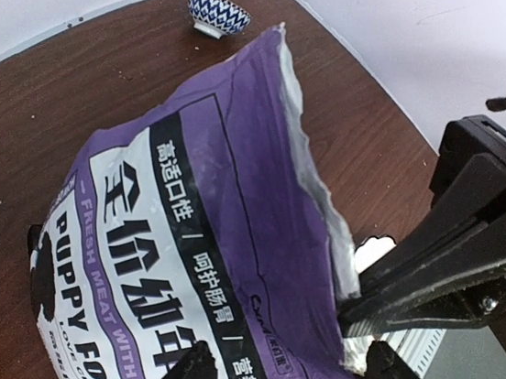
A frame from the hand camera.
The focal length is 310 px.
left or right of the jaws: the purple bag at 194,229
left
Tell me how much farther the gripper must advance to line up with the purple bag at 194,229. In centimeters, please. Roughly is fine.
5cm
